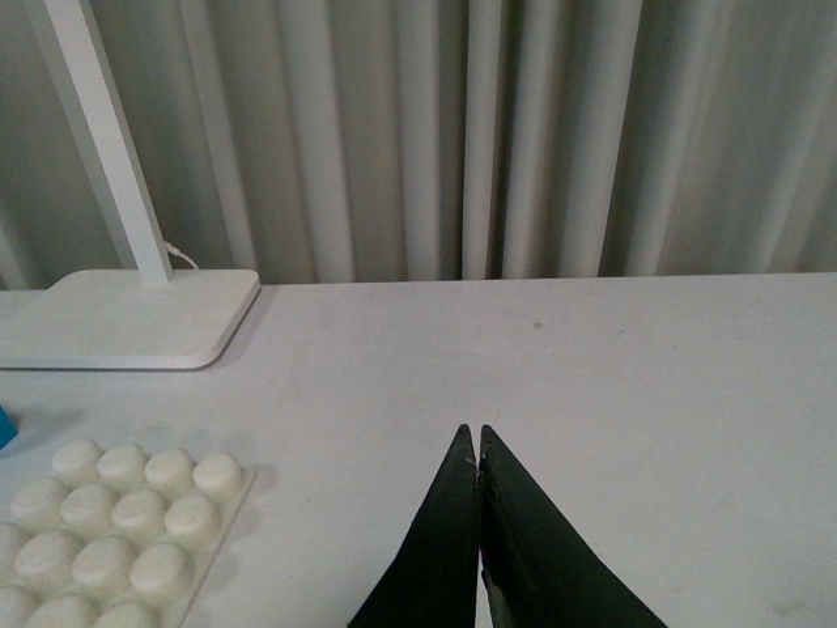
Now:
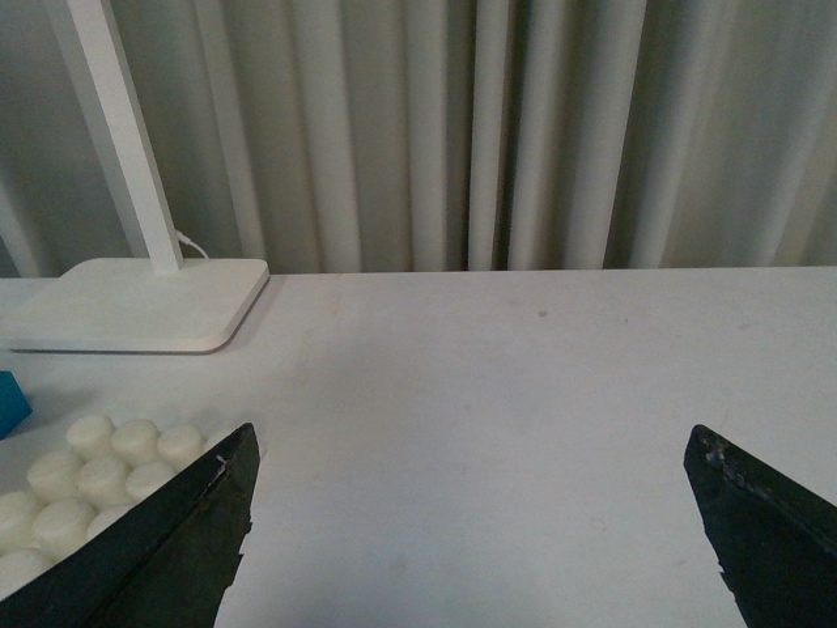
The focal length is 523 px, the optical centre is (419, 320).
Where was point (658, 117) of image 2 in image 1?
[653, 122]
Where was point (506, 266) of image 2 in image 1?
[501, 272]
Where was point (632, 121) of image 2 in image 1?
[627, 126]
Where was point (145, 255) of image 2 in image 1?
[134, 267]
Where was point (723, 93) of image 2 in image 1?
[719, 97]
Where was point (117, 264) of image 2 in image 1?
[105, 276]
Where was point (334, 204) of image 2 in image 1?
[325, 212]
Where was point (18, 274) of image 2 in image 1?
[6, 286]
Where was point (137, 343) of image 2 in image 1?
[126, 360]
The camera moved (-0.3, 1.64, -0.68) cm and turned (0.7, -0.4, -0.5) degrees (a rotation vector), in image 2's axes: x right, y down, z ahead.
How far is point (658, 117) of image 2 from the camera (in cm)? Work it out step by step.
Match in image 1: (653, 122)
Lens distortion: small
With the camera's turn undone = (653, 122) rotated by (-0.7, 0.4, 0.5) degrees = (658, 131)
Disparity in y = 131 - 117 = 14 px
Pixels from centre = 131 - 320 = -189 px
Depth = (focal length × move down - pixels from centre × move ahead) / disparity = (523 × 1.64 - (-189) × (-0.68)) / 14 = (857.72 - 128.52) / 14 = 729.2 / 14 = 52.1 cm
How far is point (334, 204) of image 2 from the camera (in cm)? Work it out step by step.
Match in image 1: (325, 212)
Lens distortion: small
With the camera's turn undone = (325, 212) rotated by (-0.7, 0.4, 0.5) degrees = (330, 218)
Disparity in y = 218 - 204 = 14 px
Pixels from centre = 218 - 320 = -102 px
Depth = (focal length × move down - pixels from centre × move ahead) / disparity = (523 × 1.64 - (-102) × (-0.68)) / 14 = (857.72 - 69.36) / 14 = 788.36 / 14 = 56.3 cm
